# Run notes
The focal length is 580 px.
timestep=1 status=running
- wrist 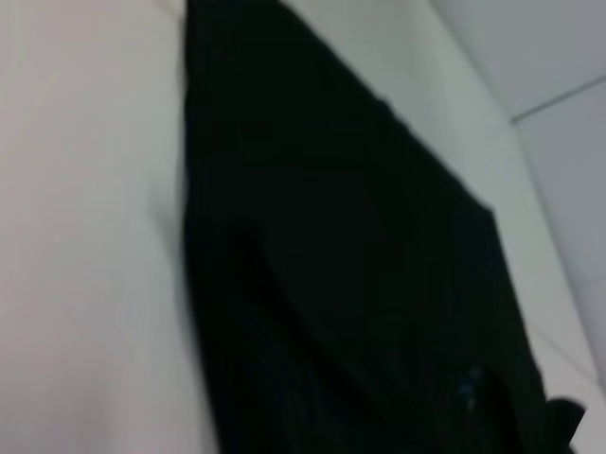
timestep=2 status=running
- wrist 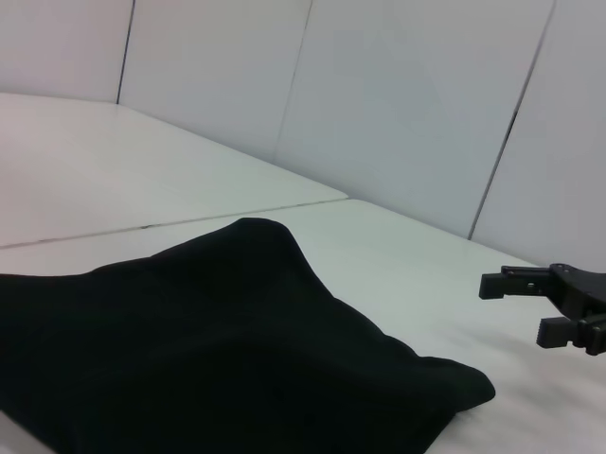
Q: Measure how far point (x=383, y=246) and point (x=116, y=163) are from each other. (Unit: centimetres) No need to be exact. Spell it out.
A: thirty-six centimetres
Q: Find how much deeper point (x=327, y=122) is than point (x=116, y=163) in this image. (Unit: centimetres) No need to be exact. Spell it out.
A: twenty centimetres
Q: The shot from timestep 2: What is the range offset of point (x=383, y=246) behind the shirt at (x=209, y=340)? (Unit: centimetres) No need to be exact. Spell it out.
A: thirty-four centimetres
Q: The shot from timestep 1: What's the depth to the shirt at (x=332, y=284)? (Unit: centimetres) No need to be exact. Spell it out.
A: thirty-four centimetres
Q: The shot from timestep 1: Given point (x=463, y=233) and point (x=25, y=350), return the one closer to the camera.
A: point (x=25, y=350)
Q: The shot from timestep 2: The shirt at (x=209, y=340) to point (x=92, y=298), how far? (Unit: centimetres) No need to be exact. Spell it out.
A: nine centimetres
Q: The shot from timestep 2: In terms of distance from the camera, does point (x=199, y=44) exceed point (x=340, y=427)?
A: yes
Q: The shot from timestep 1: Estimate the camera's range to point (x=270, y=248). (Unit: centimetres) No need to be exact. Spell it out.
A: thirty centimetres
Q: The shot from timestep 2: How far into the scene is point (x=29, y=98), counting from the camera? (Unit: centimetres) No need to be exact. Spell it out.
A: ninety-eight centimetres
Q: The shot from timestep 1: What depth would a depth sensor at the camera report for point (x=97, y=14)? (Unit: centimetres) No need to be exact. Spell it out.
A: twenty-seven centimetres
